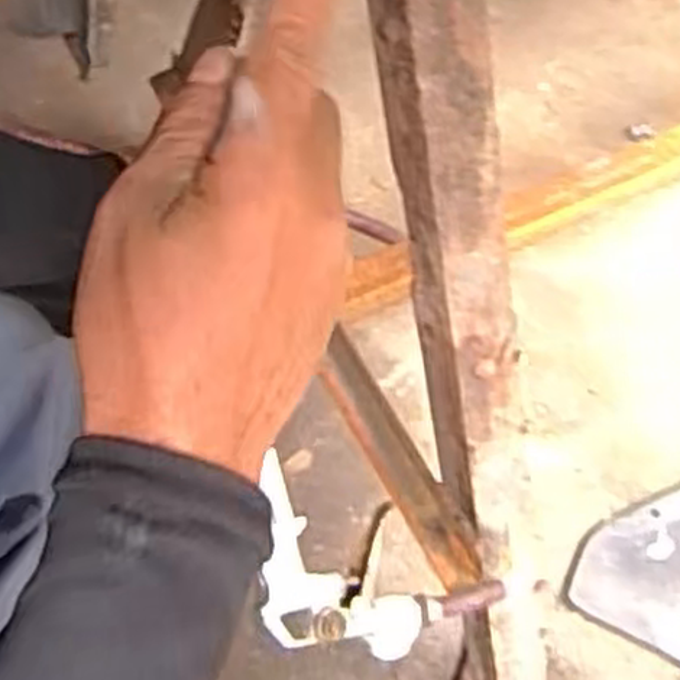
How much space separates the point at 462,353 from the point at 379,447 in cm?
14.3

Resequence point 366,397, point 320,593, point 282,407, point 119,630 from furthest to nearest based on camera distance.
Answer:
point 366,397, point 320,593, point 282,407, point 119,630

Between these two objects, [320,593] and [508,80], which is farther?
[508,80]

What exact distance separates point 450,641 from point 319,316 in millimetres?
534

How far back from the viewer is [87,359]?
0.290 meters

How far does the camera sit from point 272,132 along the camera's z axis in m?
0.277

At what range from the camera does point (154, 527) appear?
279 mm

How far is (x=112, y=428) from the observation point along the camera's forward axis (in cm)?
28.7

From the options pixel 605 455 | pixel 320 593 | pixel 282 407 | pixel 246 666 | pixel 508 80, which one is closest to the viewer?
pixel 282 407

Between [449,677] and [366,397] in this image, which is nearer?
[366,397]

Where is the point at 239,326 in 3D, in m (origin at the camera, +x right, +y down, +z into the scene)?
(-0.027, -0.004, 0.284)

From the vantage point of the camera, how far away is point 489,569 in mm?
627

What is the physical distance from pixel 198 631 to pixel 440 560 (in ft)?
1.219

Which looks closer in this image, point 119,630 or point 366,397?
point 119,630

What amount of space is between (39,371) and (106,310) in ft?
0.570

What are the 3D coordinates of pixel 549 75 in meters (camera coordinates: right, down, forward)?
(0.213, -0.269, 1.061)

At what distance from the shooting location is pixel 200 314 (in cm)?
27.9

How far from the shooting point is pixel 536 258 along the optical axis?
955 millimetres

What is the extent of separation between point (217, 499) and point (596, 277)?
2.346 ft

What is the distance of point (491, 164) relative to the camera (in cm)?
48.3

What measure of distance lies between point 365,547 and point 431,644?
0.222 meters

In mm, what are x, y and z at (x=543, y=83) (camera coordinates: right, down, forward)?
(206, -260, 1056)

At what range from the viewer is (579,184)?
77.2cm
